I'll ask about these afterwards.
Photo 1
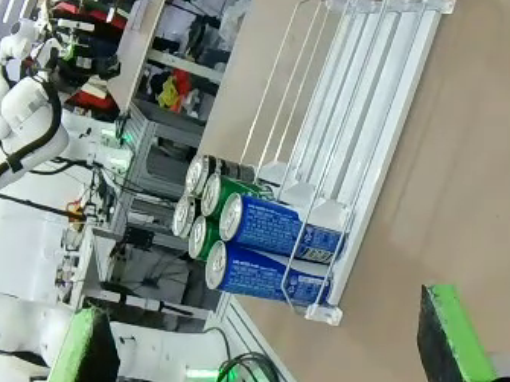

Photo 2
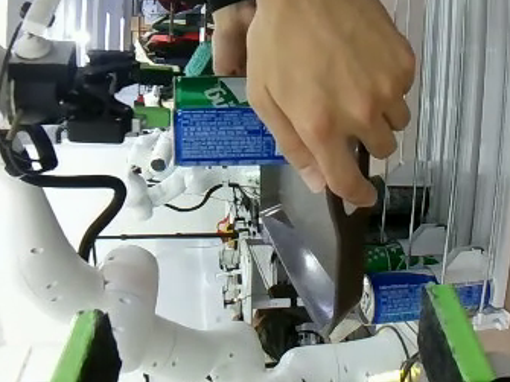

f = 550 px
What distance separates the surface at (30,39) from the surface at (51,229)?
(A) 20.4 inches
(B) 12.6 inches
B

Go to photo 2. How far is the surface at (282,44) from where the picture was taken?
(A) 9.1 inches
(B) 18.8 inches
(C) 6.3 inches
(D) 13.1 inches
D

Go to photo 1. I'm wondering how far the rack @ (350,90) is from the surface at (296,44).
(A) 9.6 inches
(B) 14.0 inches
A

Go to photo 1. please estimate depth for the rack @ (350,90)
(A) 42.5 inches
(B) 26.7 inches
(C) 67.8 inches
B

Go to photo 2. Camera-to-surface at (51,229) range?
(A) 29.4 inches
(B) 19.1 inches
A

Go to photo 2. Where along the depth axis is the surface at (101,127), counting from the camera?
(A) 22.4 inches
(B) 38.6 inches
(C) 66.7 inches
A

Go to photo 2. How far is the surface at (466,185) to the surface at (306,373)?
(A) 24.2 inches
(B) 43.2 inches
A

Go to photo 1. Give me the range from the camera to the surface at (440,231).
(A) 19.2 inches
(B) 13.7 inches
A

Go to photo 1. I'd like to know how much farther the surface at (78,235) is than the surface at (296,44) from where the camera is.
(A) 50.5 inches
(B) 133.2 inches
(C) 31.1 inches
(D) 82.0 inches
D

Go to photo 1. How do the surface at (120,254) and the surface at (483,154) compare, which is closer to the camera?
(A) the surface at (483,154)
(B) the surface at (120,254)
A

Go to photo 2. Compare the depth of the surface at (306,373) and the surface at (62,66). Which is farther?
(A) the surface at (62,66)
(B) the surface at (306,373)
B

